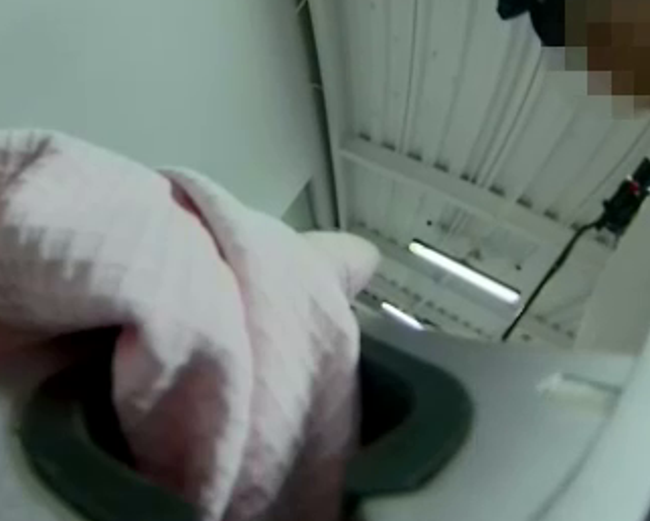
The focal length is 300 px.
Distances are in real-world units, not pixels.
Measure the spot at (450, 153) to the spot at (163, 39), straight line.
~227.2 cm
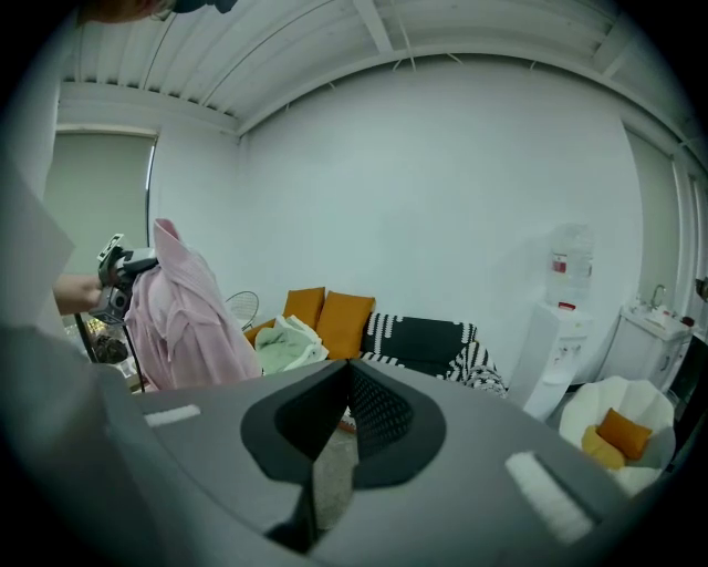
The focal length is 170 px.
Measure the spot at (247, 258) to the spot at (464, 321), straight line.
~252.7 cm
